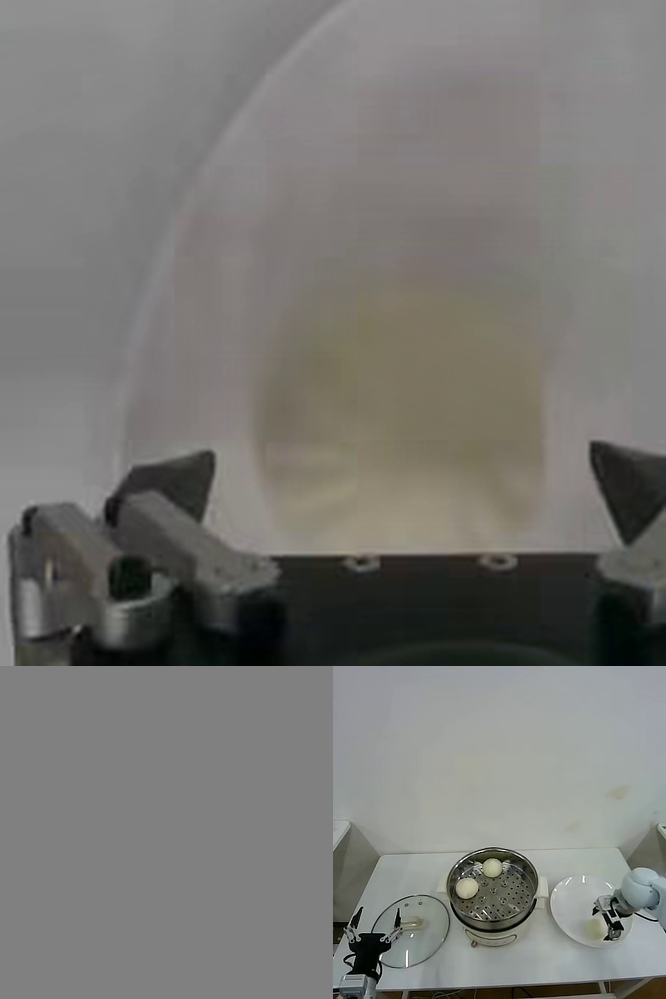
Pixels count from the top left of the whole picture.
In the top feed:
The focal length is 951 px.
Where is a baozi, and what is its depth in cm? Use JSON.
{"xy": [400, 398], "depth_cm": 25.8}
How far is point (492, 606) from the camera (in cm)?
15.3
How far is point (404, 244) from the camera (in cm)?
25.6
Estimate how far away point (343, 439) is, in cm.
25.5
